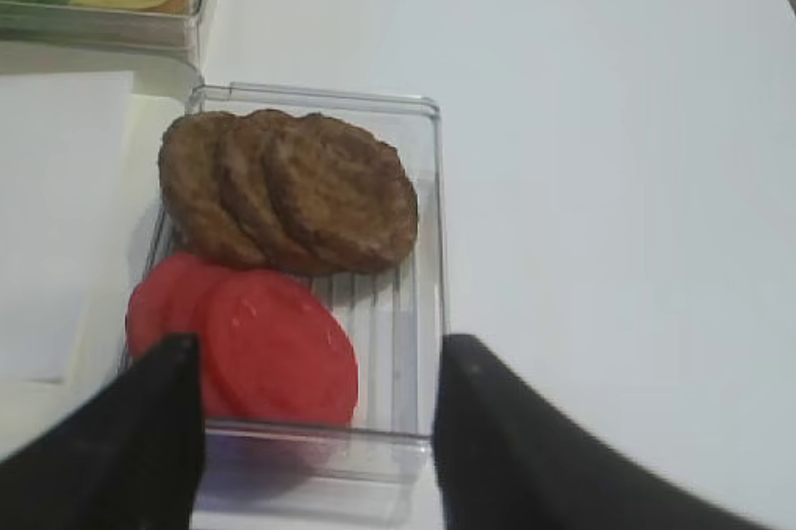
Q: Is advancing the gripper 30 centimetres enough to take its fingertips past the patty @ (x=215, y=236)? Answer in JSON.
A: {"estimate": true}
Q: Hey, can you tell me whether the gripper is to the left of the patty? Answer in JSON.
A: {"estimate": false}
